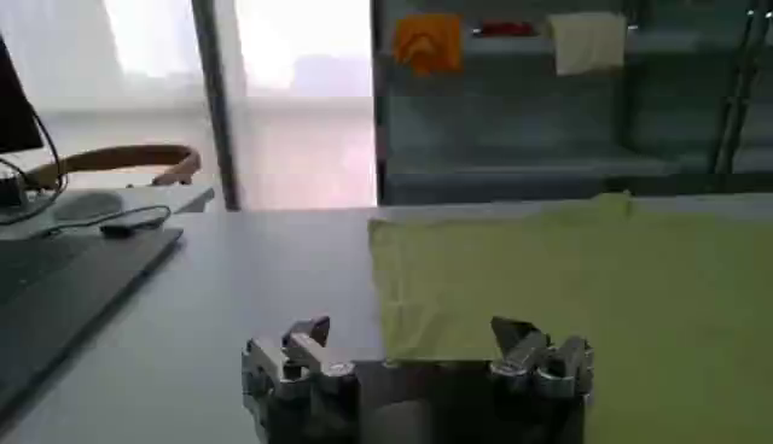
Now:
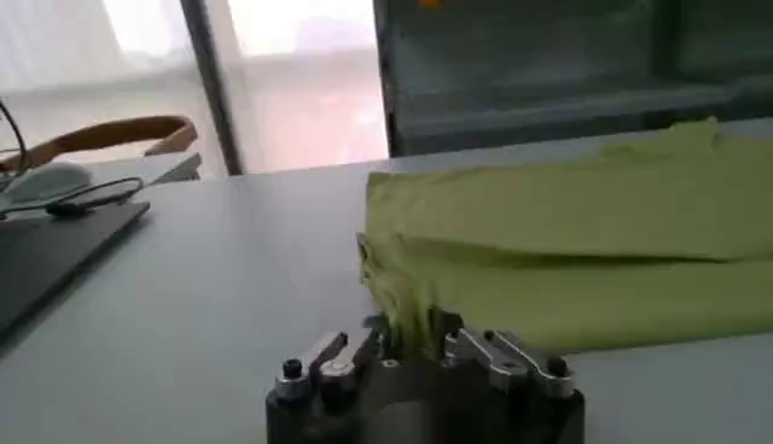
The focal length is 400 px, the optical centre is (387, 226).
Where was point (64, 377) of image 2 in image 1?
[146, 349]
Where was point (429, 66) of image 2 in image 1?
[419, 122]
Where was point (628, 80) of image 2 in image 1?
[592, 148]
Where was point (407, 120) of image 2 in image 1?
[395, 169]
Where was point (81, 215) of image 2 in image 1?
[128, 235]
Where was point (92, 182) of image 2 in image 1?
[124, 207]
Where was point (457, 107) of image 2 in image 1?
[440, 161]
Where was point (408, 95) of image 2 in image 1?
[399, 146]
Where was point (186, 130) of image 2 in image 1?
[192, 160]
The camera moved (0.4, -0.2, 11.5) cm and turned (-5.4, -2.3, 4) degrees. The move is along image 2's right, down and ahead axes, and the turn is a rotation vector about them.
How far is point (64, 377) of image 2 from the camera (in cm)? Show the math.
Same point in image 1: (146, 349)
Lens distortion: small
With the camera's turn undone = (146, 349) rotated by (5.4, 2.3, -4) degrees = (180, 322)
Disparity in x = 180 - 64 = 116 px
Pixels from centre = 180 - 387 = -207 px
Depth = (focal length × move right - pixels from centre × move ahead) / disparity = (400 × 0.4 - (-207) × 11.5) / 116 = (160 - (-2380.5)) / 116 = 2540.5 / 116 = 21.9 cm
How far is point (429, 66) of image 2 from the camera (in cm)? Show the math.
Same point in image 1: (419, 122)
Lens distortion: small
With the camera's turn undone = (419, 122) rotated by (5.4, 2.3, -4) degrees = (427, 78)
Disparity in y = 78 - 66 = 12 px
Pixels from centre = 78 - 226 = -148 px
Depth = (focal length × move down - pixels from centre × move ahead) / disparity = (400 × (-0.2) - (-148) × 11.5) / 12 = (-80 - (-1702)) / 12 = 1622 / 12 = 135.2 cm
